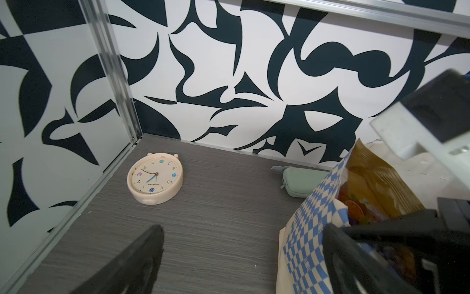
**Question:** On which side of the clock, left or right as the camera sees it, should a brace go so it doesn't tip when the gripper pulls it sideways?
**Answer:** right

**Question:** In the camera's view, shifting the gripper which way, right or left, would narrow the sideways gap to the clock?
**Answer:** left

